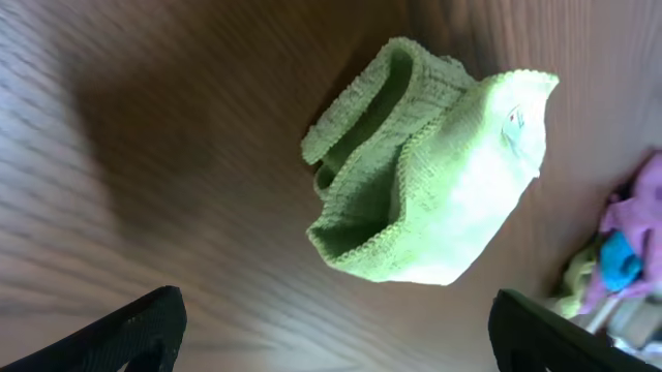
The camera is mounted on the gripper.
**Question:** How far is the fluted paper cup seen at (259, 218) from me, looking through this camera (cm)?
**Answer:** I don't see the fluted paper cup anywhere in the frame.

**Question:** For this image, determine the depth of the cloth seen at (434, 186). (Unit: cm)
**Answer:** approximately 13.8 cm

